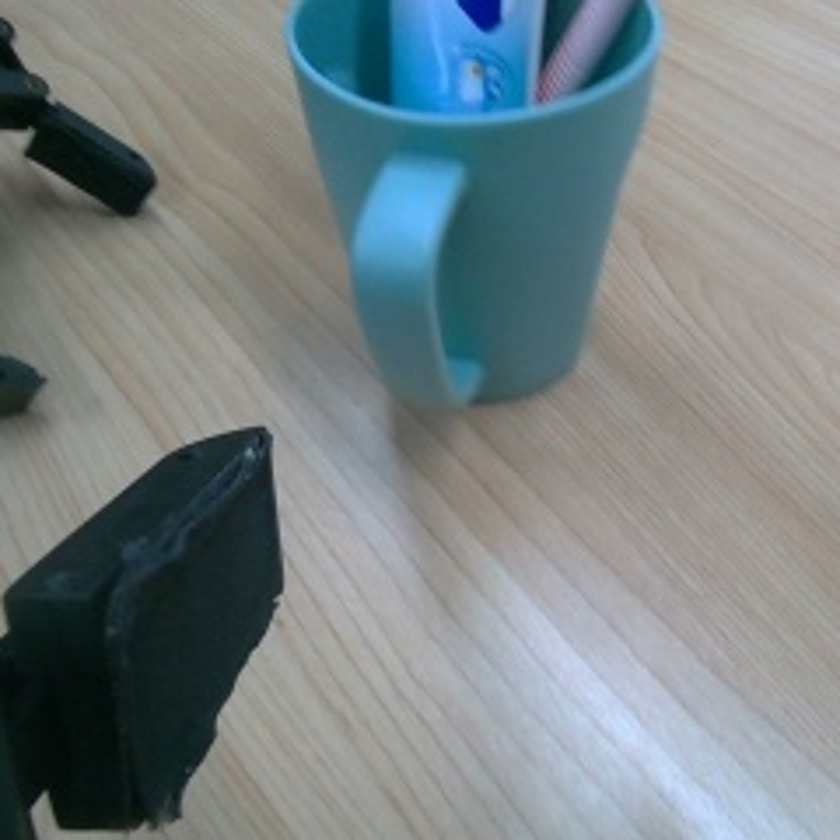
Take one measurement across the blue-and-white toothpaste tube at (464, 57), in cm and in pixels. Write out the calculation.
Real span ≈ 3.6 cm
Edges: (393, 57), (540, 57)
Span in the image = 540 − 393 = 147 px
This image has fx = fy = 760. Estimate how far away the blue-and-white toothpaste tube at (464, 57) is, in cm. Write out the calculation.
Depth = focal length × real span / span in the image = 760 × 3.6 / 147 = 18.6 cm
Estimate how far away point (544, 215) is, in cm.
17.1
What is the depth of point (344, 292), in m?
0.26
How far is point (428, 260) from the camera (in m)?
0.14
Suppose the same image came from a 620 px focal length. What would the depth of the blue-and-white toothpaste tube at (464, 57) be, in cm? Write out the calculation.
Depth = focal length × real span / span in the image = 620 × 3.6 / 147 = 15.2 cm
